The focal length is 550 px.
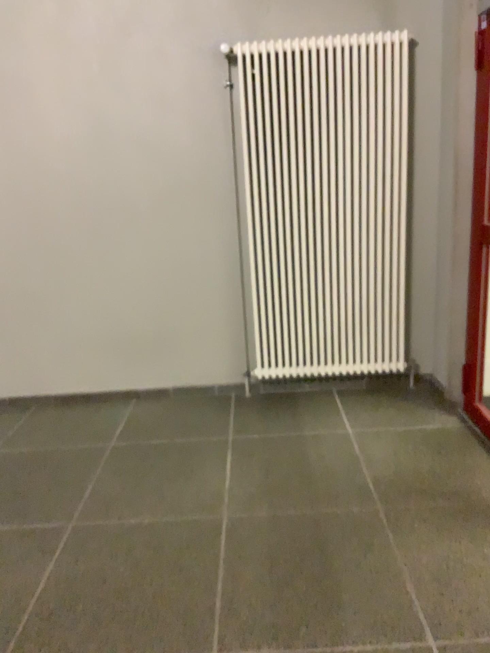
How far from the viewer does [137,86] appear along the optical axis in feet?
10.6

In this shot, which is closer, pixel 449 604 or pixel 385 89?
pixel 449 604

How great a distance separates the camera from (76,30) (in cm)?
316

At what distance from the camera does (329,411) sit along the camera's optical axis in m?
3.37

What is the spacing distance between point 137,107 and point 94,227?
77 cm

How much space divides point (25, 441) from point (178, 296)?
1266 millimetres

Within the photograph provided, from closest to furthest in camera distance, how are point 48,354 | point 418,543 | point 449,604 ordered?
point 449,604 → point 418,543 → point 48,354

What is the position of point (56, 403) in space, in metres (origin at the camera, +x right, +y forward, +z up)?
(-1.27, 3.73, -0.57)

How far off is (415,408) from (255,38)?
2.38m

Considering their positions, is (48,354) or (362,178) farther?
(48,354)

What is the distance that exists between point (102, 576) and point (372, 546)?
1036 mm

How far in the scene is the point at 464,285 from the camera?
9.53 feet

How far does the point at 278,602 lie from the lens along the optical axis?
1.89m

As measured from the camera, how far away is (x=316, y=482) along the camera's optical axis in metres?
2.60

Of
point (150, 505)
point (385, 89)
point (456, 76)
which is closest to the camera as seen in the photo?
point (150, 505)

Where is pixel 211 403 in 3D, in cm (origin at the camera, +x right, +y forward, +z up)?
(-21, 360, -55)

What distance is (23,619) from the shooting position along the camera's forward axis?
1869 millimetres

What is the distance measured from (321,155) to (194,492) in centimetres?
201

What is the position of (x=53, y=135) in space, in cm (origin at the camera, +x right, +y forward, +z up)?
(-115, 332, 111)

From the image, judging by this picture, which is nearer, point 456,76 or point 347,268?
point 456,76

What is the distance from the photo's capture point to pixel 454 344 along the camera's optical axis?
3090 millimetres

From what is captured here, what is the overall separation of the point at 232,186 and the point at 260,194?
202mm

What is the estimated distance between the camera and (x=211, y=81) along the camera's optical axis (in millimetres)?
3227
